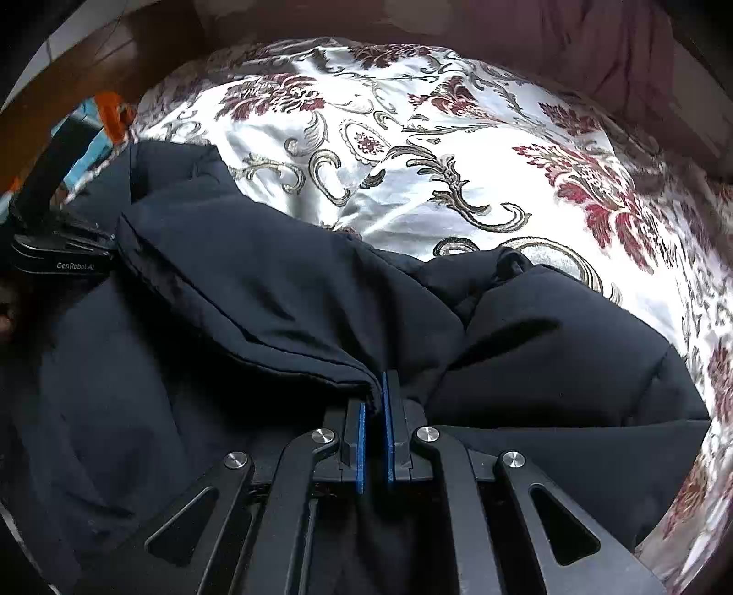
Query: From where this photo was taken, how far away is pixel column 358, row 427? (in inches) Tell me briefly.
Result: Pixel column 358, row 427 is at a depth of 3.3 inches.
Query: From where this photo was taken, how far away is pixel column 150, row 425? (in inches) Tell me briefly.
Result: Pixel column 150, row 425 is at a depth of 3.8 inches.
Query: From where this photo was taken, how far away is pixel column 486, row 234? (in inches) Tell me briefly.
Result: Pixel column 486, row 234 is at a depth of 7.4 inches.
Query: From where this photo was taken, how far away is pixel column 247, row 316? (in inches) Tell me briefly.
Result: Pixel column 247, row 316 is at a depth of 4.2 inches.
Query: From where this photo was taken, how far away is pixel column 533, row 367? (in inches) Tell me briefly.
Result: Pixel column 533, row 367 is at a depth of 3.8 inches.
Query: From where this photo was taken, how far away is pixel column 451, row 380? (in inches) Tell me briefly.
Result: Pixel column 451, row 380 is at a depth of 4.5 inches.
